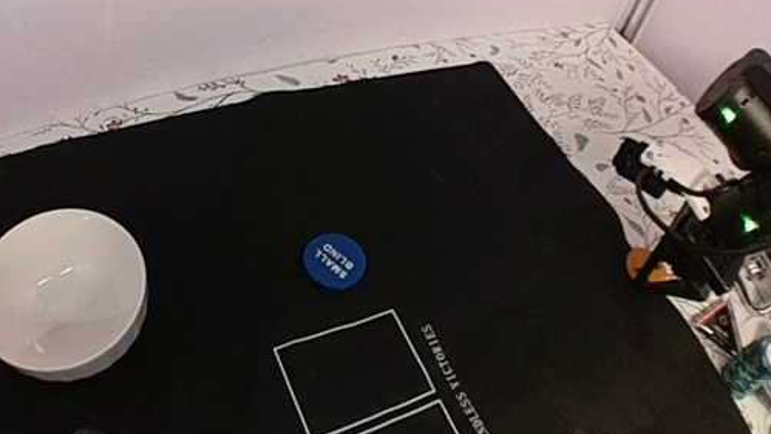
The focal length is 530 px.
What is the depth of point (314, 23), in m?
0.521
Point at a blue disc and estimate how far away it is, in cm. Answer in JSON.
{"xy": [334, 257], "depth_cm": 40.5}
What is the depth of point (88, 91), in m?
0.461
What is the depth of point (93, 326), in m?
0.329
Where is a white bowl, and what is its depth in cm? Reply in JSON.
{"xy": [59, 295], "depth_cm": 33.4}
